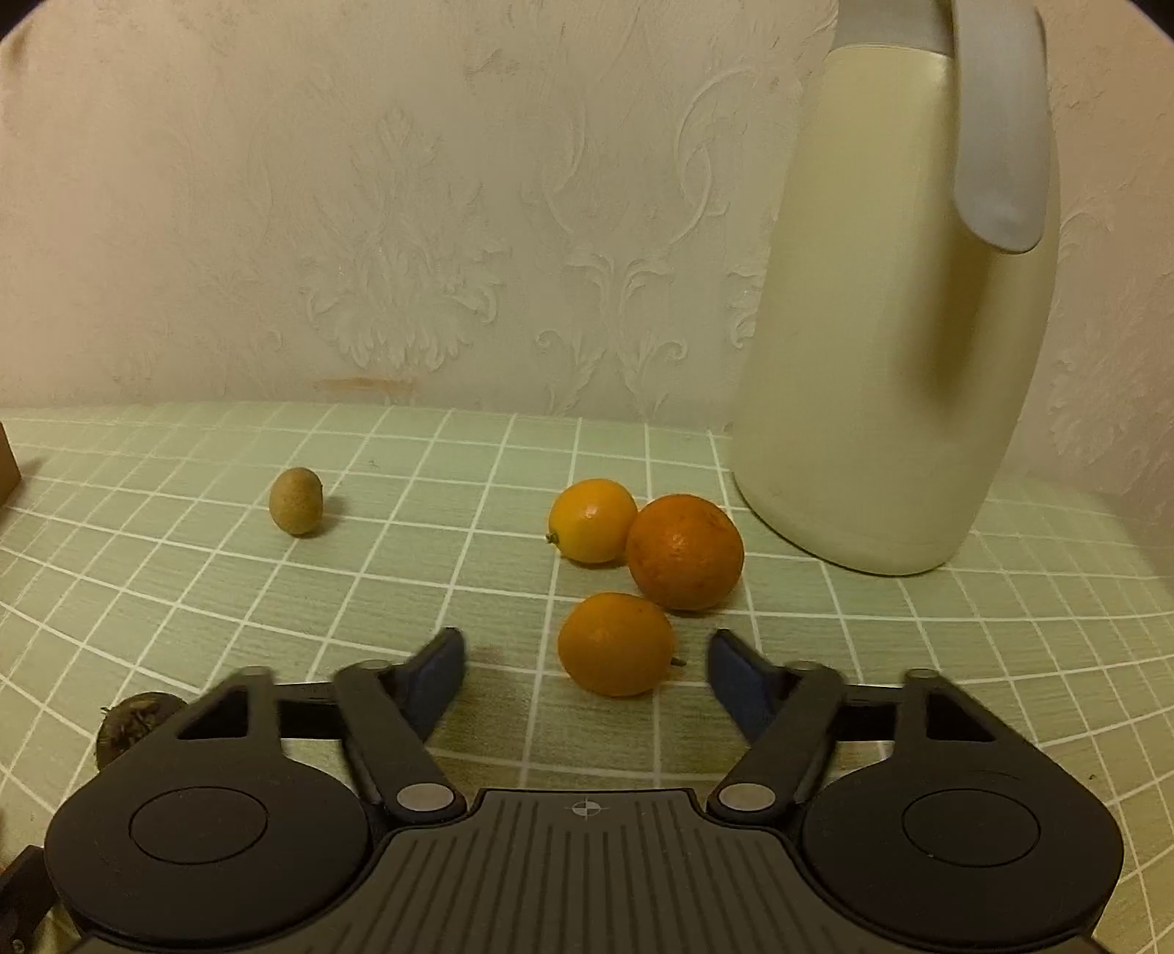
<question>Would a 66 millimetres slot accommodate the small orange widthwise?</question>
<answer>yes</answer>
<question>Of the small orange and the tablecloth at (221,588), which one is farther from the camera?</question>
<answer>tablecloth</answer>
